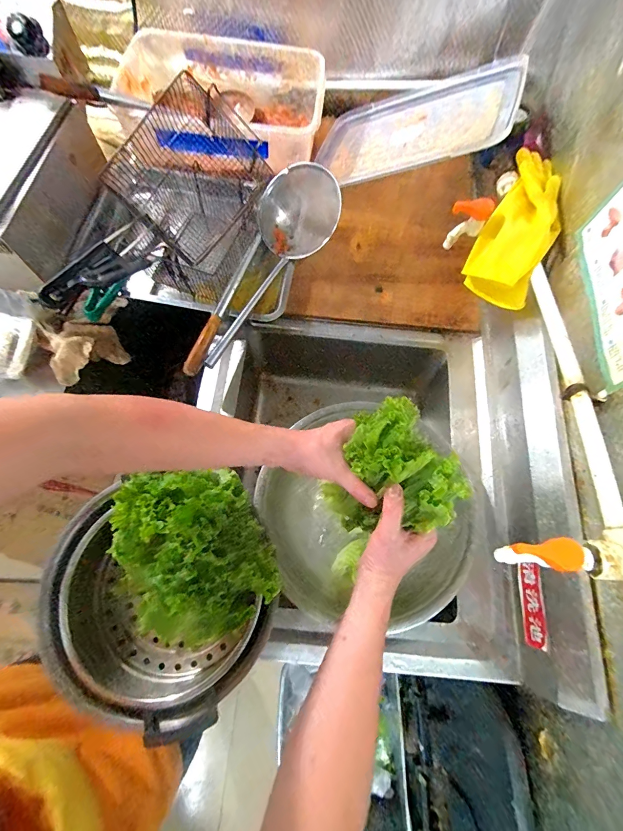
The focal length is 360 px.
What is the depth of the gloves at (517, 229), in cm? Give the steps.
Edges: (550, 162), (484, 301)
True size ~ 26.2 cm
Size in pixels = sqrt((550 - 484)**2 + (301 - 162)**2) = 154 px
Distance = focal length * true size / size in pixels = 360 * 26.2 / 154 = 61.2 cm
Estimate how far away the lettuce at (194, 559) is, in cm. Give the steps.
Edges: (194, 472), (194, 649)
True size ~ 23.5 cm
Size in pixels = 649 - 472 = 177 px
Distance = focal length * true size / size in pixels = 360 * 23.5 / 177 = 47.8 cm
